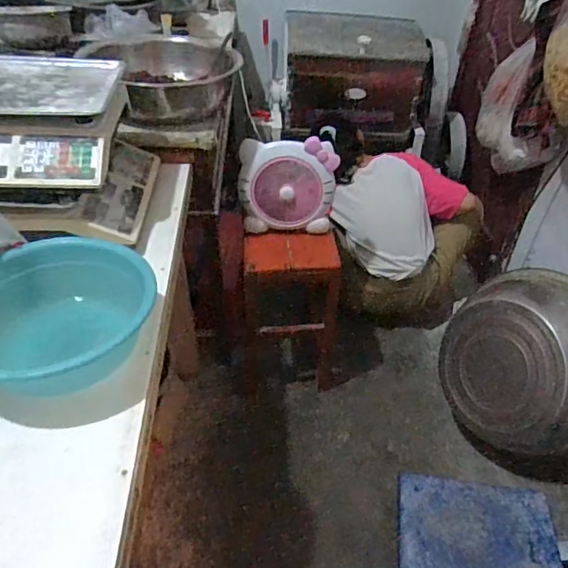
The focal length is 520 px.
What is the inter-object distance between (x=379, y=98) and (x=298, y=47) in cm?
34.2

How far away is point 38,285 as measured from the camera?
0.781 m

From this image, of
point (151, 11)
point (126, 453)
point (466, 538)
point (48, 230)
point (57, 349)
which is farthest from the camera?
point (151, 11)

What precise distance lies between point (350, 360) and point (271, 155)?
0.753 metres

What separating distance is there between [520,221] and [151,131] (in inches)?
50.12

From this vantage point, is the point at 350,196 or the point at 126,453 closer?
the point at 126,453

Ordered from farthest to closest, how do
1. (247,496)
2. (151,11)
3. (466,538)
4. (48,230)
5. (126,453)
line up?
1. (151,11)
2. (247,496)
3. (466,538)
4. (48,230)
5. (126,453)

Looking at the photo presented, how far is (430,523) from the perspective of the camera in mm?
1259

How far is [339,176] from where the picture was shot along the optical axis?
5.830ft

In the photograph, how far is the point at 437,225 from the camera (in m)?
1.790

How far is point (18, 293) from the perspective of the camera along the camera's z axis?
2.532ft

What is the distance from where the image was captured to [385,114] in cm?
199.0

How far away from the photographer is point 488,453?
5.001ft

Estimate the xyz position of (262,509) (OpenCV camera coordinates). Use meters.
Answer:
(-0.055, 0.616, 1.407)

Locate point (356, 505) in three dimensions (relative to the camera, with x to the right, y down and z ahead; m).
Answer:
(0.203, 0.618, 1.408)

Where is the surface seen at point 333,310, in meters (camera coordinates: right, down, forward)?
(0.170, 0.090, 1.741)

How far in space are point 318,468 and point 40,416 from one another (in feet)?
3.067

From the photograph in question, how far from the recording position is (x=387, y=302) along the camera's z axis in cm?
175.9

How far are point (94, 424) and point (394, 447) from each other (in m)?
1.056

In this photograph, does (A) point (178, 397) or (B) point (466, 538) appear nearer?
(B) point (466, 538)

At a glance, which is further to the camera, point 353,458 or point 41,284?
point 353,458

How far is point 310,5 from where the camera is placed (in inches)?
85.74

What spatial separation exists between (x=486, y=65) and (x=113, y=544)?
2.060m
